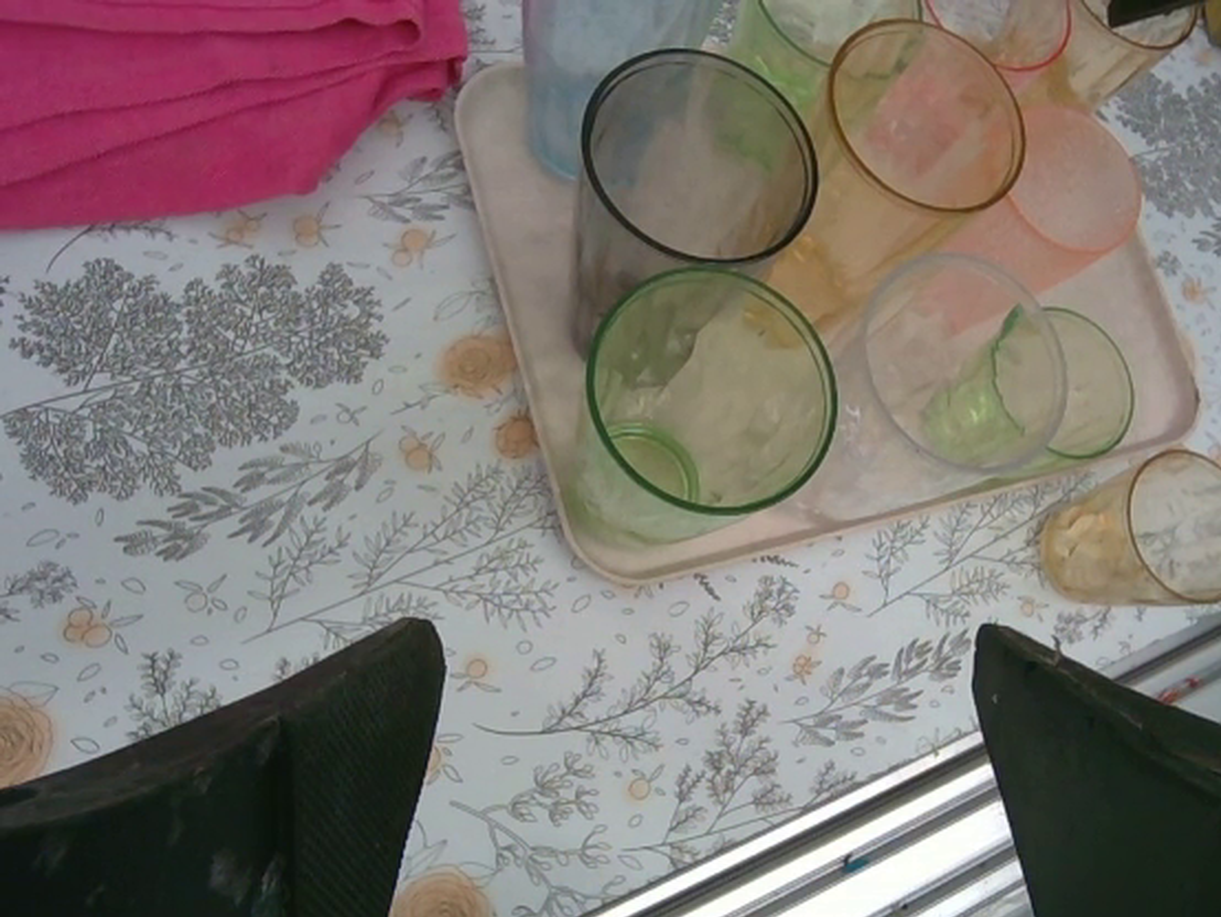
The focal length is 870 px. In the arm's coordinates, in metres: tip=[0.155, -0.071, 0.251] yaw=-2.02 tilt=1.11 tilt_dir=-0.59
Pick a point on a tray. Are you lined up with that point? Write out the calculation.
Tray: at (525, 203)
Spot straight below the gripper: (565, 693)
Offset right in the image ≈ -0.028 m
Offset up in the image ≈ 0.236 m
Image right, in the arm's axes = (cos(yaw), sin(yaw)) = (cos(-2.02), sin(-2.02)) = (-0.434, -0.901)
Image up, in the arm's axes = (-sin(yaw), cos(yaw)) = (0.901, -0.434)
Move = offset right * image right + offset up * image up = -0.028 * (-0.434, -0.901) + 0.236 * (0.901, -0.434) = (0.225, -0.077) m
Goal = tip + move = (0.155, -0.071) + (0.225, -0.077) = (0.380, -0.148) m
Length of the move = sqrt(0.225^2 + (-0.077)^2) = 0.238 m
Lined up (within 0.02 m)? 0.238 >= 0.02, so no
